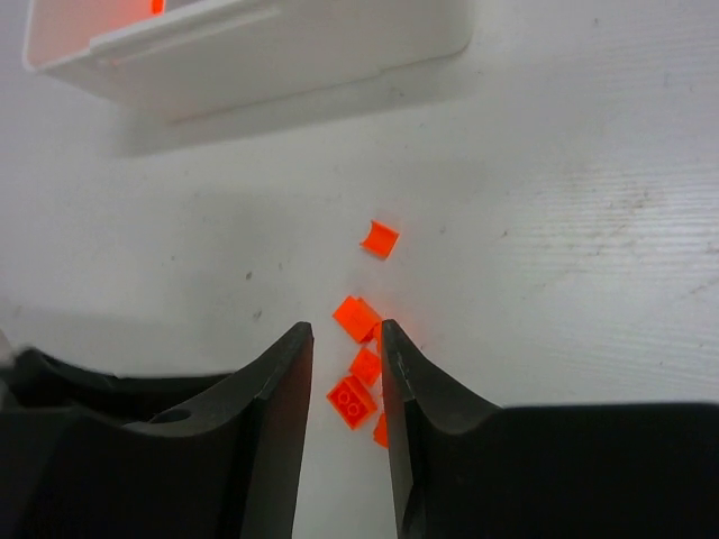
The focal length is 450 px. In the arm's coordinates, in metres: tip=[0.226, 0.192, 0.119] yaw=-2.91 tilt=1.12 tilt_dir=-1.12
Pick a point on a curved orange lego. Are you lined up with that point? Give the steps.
Curved orange lego: pixel (380, 241)
Where the gripper would land if lowered straight down: (429, 341)
Gap right in the image ≈ -0.025 m
Gap up in the image ≈ 0.056 m
Image right, in the arm's axes = (cos(yaw), sin(yaw)) = (cos(-2.91), sin(-2.91)) = (-0.973, -0.230)
Image up, in the arm's axes = (-sin(yaw), cos(yaw)) = (0.230, -0.973)
Move = gap right × image right + gap up × image up = -0.025 × (-0.973, -0.230) + 0.056 × (0.230, -0.973) = (0.037, -0.049) m
Target = tip + move = (0.226, 0.192) + (0.037, -0.049) = (0.263, 0.143) m
Distance to move = √(0.037² + (-0.049)²) = 0.061 m
Lined up (within 0.02 m)? 0.061 ≥ 0.02, so no
